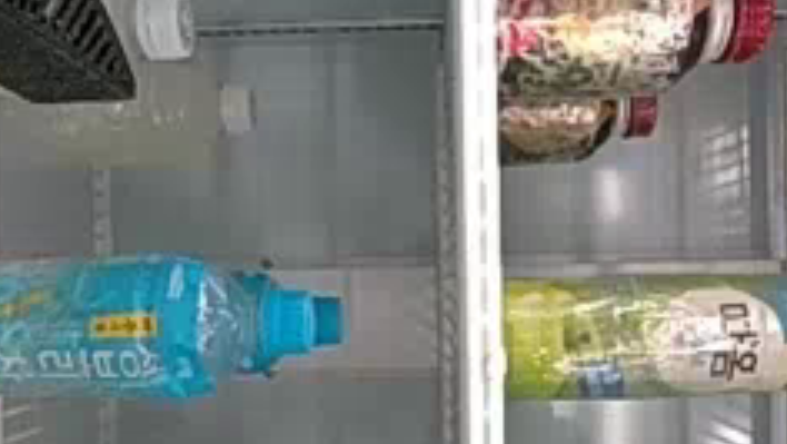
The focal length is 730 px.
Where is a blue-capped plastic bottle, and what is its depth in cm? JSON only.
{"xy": [138, 328], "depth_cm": 30.9}
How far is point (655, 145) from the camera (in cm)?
60.1
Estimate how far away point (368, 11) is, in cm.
54.5
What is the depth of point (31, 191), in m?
0.51
